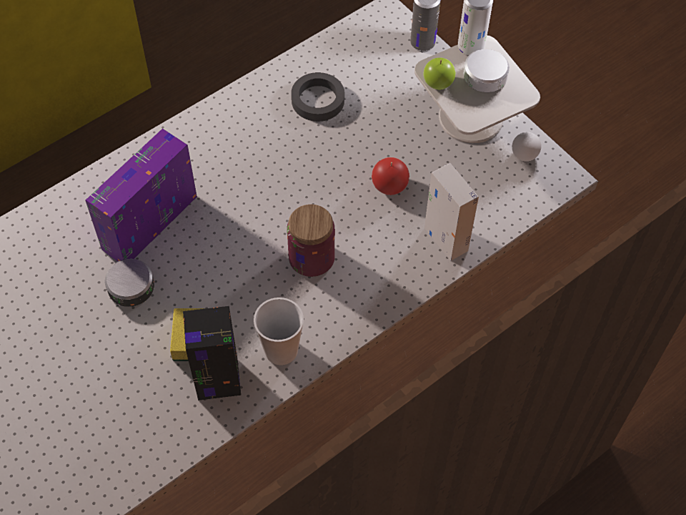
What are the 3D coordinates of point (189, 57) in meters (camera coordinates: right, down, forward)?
(-0.470, -0.613, 3.445)

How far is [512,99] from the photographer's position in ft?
7.018

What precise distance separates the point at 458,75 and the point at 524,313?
80.3cm

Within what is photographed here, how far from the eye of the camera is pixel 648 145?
10.775 ft

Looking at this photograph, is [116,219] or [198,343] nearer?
[198,343]

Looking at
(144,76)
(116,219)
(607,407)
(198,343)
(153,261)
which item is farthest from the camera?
(144,76)

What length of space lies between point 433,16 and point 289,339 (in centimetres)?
78.3

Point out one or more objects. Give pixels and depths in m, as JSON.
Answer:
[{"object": "ball", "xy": [526, 146], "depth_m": 2.155}, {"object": "can", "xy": [424, 24], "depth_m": 2.273}]

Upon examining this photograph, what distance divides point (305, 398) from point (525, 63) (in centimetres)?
129.8

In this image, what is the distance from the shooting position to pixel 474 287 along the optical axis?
3.030m

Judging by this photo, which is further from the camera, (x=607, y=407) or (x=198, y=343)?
(x=607, y=407)

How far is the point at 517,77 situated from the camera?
2.168 m

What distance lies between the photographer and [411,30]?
91.19 inches

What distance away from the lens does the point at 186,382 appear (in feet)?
6.386

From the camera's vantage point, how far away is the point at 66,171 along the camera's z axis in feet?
10.559

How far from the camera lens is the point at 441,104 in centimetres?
213.2

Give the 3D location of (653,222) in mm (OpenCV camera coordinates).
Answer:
(435, -50, 1574)

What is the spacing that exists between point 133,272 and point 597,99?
1840mm
